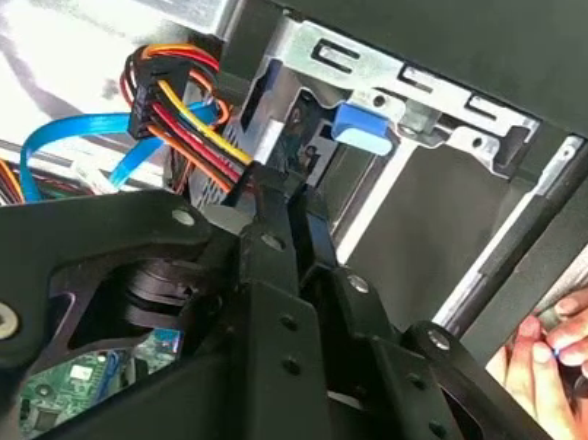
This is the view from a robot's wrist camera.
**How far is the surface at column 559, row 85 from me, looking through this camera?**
roughly 15.9 cm

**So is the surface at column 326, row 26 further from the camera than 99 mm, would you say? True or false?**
true

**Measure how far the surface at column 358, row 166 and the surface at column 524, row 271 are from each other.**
roughly 6.4 cm

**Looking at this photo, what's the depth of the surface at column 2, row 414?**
roughly 6.9 cm

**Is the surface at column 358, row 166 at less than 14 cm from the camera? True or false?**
false

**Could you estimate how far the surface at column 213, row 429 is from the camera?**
roughly 7.6 cm

